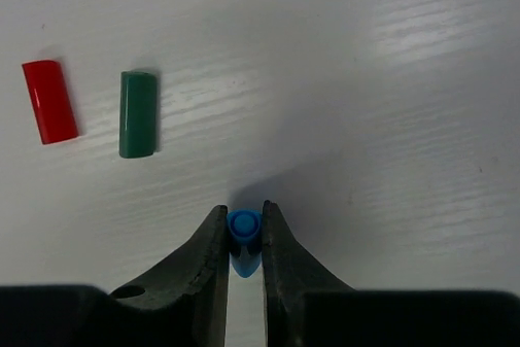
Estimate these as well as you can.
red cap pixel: (49, 102)
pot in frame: No
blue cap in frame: Yes
